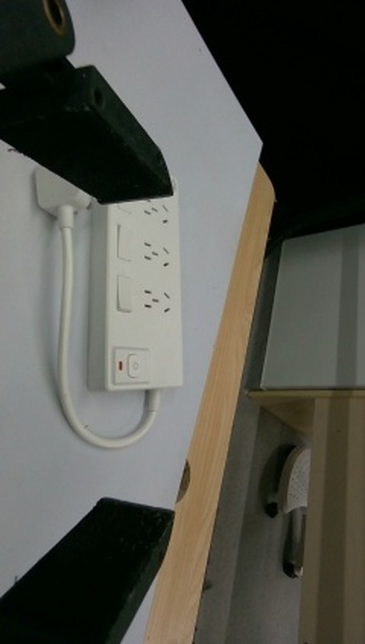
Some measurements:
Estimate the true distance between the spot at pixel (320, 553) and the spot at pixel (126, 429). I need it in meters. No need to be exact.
~1.19 m
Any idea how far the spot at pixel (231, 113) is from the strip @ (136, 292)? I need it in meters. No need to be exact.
~0.39 m
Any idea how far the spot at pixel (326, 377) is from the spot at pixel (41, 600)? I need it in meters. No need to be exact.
~1.43 m
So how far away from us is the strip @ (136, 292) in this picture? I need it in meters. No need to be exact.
~0.28 m
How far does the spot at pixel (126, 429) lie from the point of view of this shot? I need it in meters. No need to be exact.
~0.28 m
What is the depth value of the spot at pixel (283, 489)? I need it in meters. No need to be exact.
~1.57 m
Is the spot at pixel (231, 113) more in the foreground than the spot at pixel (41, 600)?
no
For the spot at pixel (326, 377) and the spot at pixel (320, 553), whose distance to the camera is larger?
the spot at pixel (326, 377)
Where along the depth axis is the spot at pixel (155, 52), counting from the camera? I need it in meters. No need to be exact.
~0.39 m
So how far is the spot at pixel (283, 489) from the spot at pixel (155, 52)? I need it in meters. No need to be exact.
~1.71 m
